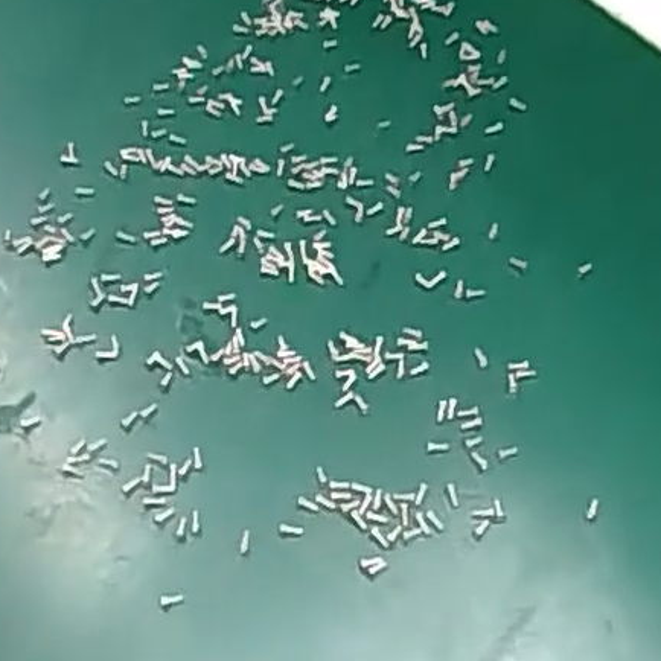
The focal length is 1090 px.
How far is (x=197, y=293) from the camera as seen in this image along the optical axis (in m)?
0.248

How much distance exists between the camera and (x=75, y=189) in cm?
26.2

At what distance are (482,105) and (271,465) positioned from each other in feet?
0.373

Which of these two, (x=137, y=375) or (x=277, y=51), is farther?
(x=277, y=51)

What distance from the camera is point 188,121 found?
27.8 centimetres

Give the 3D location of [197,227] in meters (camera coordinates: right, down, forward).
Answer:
(-0.032, -0.025, 0.259)

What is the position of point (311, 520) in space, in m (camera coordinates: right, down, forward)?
(-0.004, 0.037, 0.220)

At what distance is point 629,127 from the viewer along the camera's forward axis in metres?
0.282

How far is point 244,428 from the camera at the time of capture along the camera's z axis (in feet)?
0.758

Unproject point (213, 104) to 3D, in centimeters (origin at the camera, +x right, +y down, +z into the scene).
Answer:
(-3.1, -5.9, 28.2)

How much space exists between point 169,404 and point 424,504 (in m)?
0.058

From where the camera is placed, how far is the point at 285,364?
0.238 m

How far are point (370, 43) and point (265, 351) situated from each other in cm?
10.5

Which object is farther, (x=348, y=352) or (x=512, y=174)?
(x=512, y=174)

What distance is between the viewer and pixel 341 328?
0.791 feet

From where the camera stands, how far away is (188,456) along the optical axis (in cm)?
22.6

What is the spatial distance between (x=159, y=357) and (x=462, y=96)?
0.356ft

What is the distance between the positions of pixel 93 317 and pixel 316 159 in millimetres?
68

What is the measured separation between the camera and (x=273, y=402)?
235mm

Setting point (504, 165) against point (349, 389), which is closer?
point (349, 389)
